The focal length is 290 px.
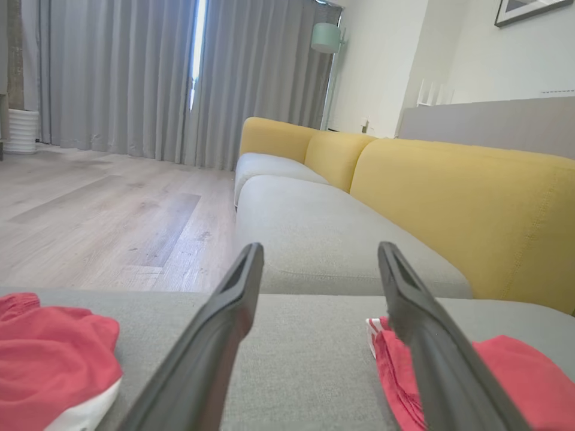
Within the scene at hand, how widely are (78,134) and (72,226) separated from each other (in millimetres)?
2379

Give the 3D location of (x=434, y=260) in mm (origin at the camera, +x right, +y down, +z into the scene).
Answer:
(383, 118, 723)

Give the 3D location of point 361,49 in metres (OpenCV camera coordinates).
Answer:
(0.654, -1.473, 2.573)

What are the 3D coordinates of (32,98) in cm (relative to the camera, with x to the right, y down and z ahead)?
(-247.3, -113.9, 303.2)

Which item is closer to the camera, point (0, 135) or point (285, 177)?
point (285, 177)

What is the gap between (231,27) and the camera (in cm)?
319.3

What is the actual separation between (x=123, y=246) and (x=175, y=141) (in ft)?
7.896

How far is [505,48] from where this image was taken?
54.06 inches

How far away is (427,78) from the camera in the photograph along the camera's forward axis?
5.747 feet

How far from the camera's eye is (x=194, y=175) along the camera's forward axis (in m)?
3.010

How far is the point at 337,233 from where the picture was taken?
754mm

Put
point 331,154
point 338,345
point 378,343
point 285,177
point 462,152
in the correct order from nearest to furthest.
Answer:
point 378,343 < point 338,345 < point 462,152 < point 285,177 < point 331,154

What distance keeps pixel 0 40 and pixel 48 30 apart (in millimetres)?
714

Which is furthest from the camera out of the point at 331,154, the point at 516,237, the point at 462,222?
the point at 331,154

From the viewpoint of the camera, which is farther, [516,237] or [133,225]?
[133,225]

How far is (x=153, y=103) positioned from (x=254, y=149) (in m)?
1.376

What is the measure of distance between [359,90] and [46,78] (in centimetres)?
305.6

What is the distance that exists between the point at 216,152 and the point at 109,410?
3.482 m

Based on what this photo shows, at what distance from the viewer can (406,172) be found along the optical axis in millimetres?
1132

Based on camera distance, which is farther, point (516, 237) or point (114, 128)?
point (114, 128)

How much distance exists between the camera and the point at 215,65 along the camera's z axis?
10.734ft

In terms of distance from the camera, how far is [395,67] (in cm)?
193.1

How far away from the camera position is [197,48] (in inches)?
126.13
